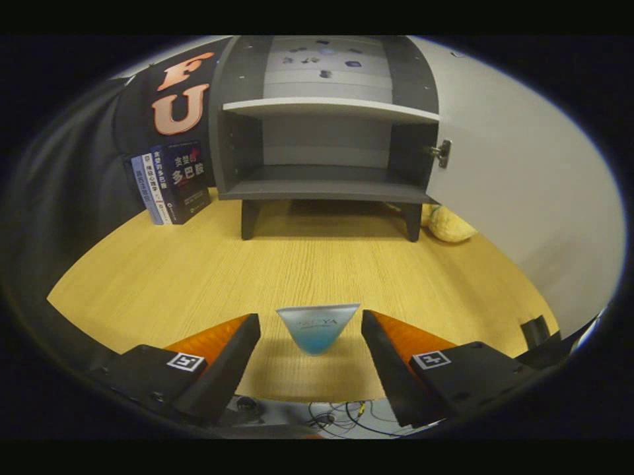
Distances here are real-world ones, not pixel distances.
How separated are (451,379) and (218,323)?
25.5 centimetres

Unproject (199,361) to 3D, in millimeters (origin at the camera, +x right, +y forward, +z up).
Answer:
(-49, 67, -60)

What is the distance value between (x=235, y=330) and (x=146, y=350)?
62 millimetres

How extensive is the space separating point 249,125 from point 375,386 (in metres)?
0.542

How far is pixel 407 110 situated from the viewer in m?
0.265

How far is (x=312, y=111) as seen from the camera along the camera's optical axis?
0.351m

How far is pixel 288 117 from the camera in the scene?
0.471 meters

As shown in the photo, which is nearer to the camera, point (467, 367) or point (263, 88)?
point (467, 367)

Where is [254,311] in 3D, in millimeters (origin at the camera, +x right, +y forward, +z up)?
(-79, 251, -106)

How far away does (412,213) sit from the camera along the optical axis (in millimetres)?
401

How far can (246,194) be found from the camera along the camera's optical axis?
1.069 ft

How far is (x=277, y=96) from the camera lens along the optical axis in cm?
46.3

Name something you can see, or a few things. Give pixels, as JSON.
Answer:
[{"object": "cabinet", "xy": [325, 132]}, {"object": "blue pouch", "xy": [317, 328]}, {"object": "worktop", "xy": [306, 270]}]

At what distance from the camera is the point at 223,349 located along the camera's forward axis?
3.55 inches

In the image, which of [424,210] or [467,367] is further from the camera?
[424,210]

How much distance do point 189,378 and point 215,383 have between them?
1.3 centimetres

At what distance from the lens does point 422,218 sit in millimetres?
431
